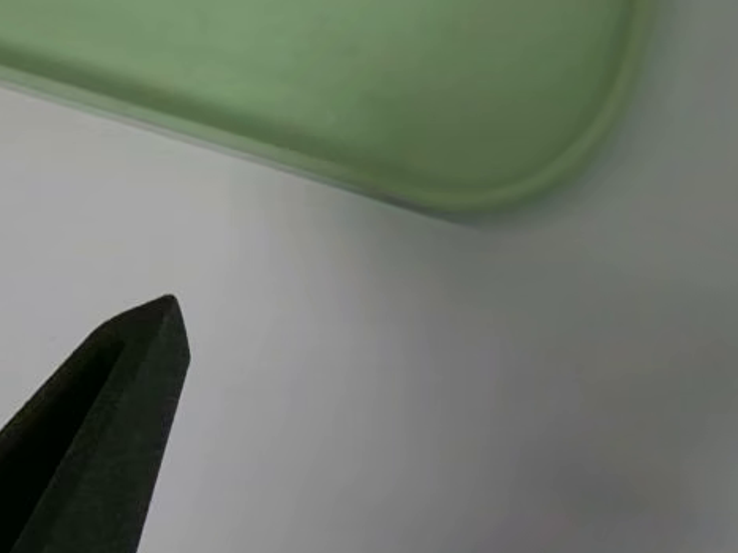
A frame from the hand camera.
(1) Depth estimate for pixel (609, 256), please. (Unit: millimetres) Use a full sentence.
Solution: Pixel (609, 256) is at a depth of 202 mm.
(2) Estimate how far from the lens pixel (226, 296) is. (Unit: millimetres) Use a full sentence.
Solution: Relative to the camera, pixel (226, 296) sits at a depth of 239 mm.
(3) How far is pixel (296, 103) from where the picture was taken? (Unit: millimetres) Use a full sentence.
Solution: The camera is separated from pixel (296, 103) by 230 mm.
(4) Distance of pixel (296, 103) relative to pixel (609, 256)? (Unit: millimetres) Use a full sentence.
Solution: The straight-line distance between pixel (609, 256) and pixel (296, 103) is 76 mm.
